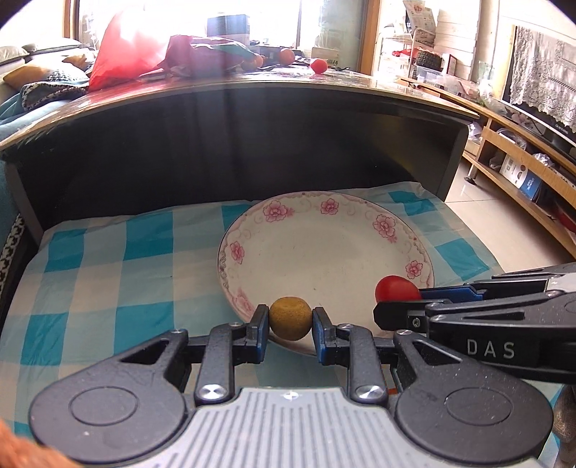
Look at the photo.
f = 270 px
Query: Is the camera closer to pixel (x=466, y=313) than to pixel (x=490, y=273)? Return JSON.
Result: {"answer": true}
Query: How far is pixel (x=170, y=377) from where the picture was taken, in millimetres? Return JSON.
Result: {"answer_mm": 69}
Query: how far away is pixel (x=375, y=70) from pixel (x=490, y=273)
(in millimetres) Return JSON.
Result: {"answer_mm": 2385}
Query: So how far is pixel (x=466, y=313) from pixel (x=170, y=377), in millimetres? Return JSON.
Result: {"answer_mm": 116}
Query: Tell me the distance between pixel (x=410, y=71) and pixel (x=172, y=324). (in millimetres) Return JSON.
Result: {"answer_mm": 2028}
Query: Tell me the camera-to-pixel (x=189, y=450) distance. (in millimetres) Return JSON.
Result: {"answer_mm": 40}
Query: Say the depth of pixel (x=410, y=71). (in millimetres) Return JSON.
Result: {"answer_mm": 1433}
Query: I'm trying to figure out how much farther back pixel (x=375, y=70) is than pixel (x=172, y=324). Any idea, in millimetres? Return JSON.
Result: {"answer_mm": 1713}
